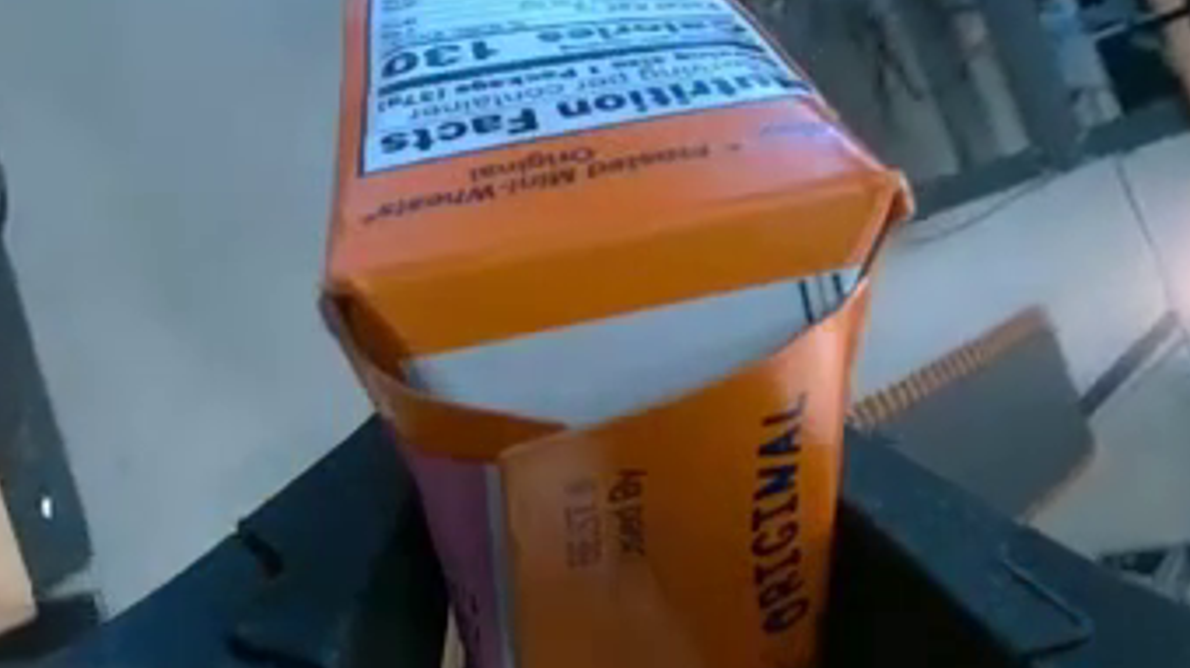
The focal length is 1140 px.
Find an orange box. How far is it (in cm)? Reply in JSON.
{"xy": [614, 211], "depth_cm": 6.9}
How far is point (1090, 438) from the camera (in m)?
3.465
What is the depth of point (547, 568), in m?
0.070
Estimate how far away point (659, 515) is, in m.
0.069
